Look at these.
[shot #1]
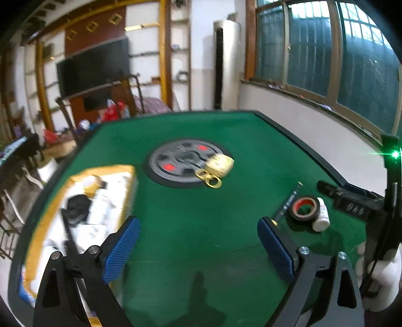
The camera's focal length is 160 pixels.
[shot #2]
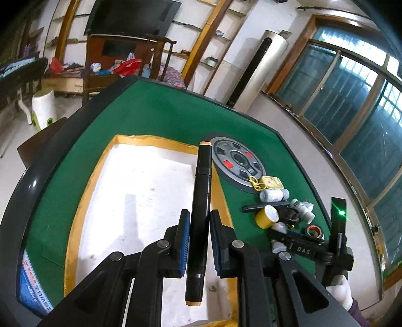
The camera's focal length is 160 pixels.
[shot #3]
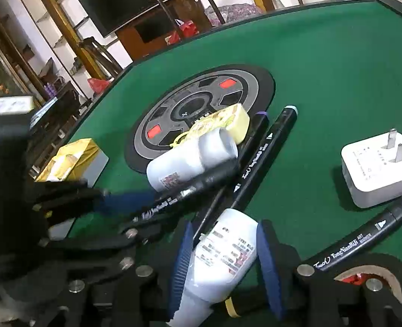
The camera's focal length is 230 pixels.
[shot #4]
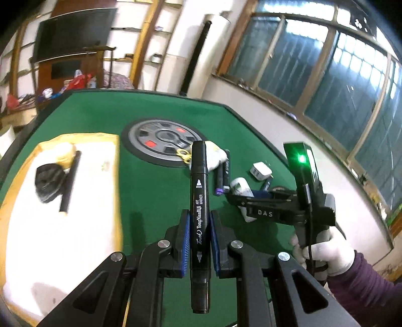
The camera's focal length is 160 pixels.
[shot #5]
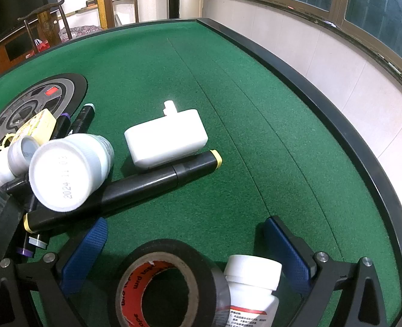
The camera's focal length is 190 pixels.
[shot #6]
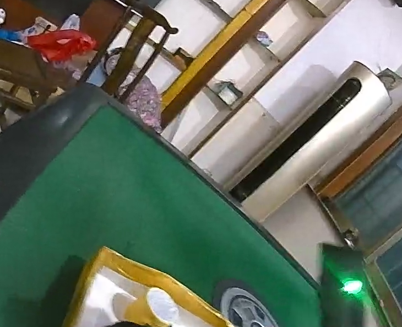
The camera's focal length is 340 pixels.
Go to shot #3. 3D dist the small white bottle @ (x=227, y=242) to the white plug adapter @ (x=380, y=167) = 103 mm.
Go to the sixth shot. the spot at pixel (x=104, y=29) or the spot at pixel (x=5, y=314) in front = The spot at pixel (x=5, y=314).
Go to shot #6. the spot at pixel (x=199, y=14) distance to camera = 2192 mm.
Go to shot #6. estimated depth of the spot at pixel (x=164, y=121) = 2382 mm.
